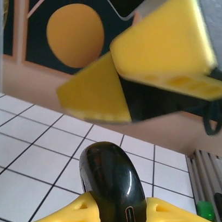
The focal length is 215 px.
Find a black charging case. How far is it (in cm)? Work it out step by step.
Location: (111, 195)
Endpoints: (96, 202), (142, 185)
Apparent size = sqrt((142 - 96)**2 + (202 - 185)**2) = 49 px
Real size ~ 1.9 cm
Distance = focal length * real size / apparent size = 215 * 1.9 / 49 = 8.3 cm
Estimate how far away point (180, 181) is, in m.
0.539
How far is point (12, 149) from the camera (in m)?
0.473
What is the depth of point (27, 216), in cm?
34.4
